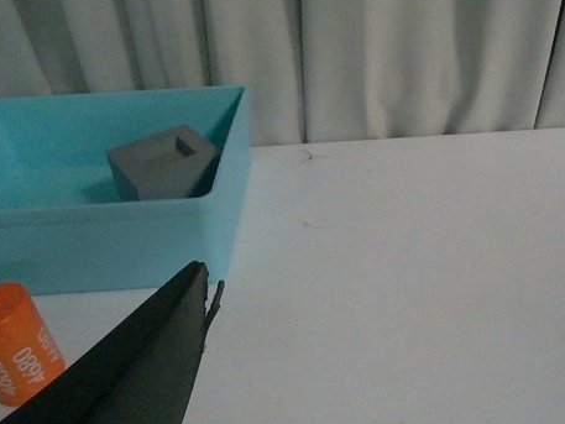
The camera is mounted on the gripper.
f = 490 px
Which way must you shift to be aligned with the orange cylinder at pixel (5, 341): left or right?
left
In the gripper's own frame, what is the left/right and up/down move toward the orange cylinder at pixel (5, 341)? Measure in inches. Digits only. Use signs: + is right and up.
-9.2, -7.8
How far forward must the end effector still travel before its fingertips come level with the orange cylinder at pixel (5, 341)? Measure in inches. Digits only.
5.5
